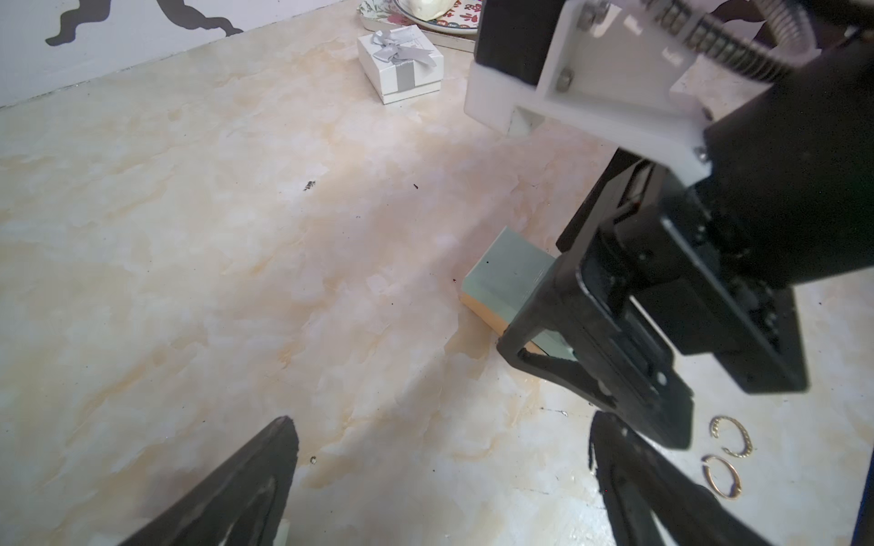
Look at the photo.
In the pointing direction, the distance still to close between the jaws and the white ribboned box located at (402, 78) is 31.9 centimeters.
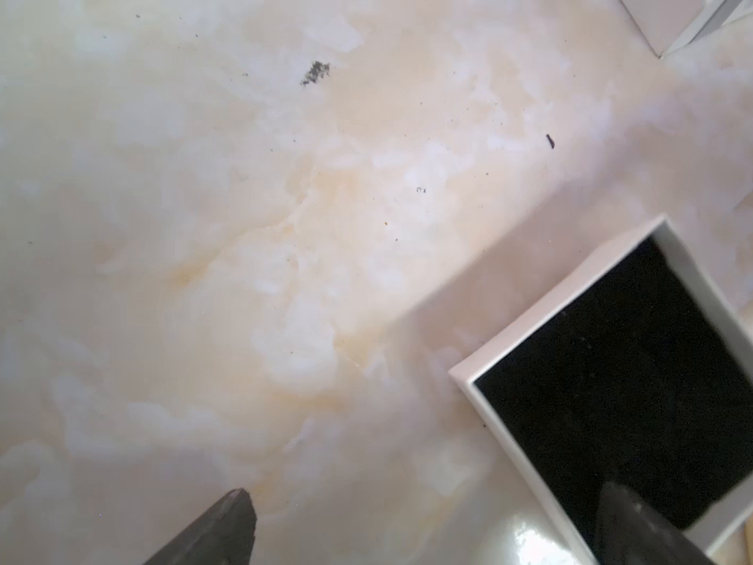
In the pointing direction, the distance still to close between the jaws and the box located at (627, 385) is 2.2 centimeters.
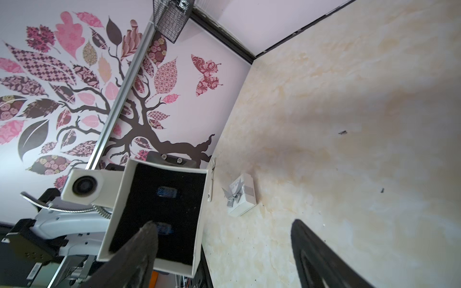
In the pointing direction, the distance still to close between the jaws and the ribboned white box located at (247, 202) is 20.1 centimeters.
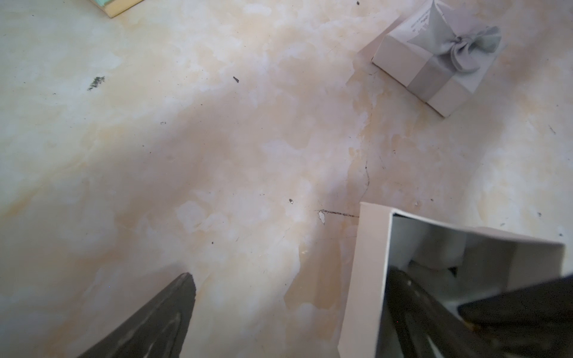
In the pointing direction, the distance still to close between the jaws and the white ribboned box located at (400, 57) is 11.8 centimeters.
